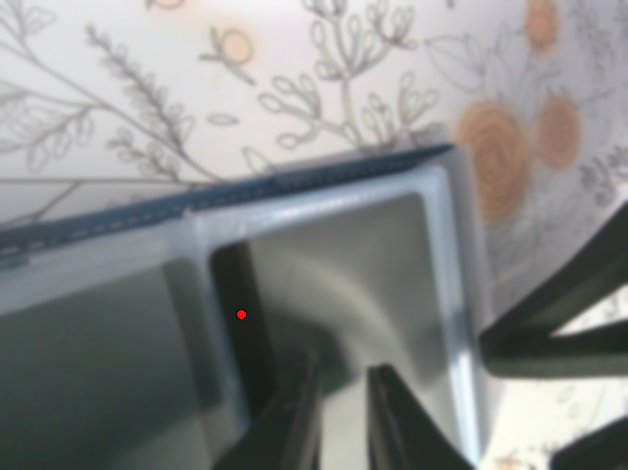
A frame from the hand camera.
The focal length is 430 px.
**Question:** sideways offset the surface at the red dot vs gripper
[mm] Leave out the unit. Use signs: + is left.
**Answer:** +21

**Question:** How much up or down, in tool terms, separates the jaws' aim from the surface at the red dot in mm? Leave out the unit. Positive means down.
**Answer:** -20

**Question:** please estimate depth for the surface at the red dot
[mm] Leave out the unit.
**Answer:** 87

